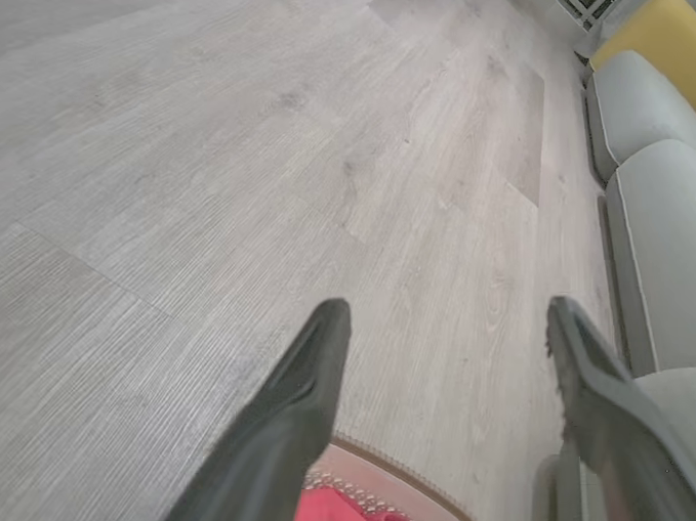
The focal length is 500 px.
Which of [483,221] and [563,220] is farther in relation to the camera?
[563,220]

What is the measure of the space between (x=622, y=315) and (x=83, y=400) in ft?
4.038

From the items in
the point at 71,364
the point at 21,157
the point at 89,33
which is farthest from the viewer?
the point at 89,33

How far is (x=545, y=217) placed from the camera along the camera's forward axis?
137.8 cm

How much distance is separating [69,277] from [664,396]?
2.421 ft

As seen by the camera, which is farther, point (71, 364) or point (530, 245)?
point (530, 245)

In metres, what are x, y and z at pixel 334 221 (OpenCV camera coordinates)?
(-0.021, -0.067, 0.879)

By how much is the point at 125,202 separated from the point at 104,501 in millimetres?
357

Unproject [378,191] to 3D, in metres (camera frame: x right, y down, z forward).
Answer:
(0.060, -0.137, 1.001)

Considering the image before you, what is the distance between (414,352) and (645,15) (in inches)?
110.17

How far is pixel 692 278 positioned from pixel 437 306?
0.654 metres

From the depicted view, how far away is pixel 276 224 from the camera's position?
0.808 m

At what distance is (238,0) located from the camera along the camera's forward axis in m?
1.136

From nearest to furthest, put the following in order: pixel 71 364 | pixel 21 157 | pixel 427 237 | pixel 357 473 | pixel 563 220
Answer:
1. pixel 357 473
2. pixel 71 364
3. pixel 21 157
4. pixel 427 237
5. pixel 563 220

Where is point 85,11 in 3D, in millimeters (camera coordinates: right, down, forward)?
(-405, -391, 867)

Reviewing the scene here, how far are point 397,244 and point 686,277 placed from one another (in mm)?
717

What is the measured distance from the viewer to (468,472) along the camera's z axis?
28.04 inches

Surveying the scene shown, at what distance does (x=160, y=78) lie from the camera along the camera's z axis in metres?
0.864

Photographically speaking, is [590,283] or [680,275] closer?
[680,275]

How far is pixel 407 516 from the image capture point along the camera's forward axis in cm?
50.1

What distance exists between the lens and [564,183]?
163.4 cm

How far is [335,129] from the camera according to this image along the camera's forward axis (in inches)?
41.22

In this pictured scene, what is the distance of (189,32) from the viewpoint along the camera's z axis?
0.977 m
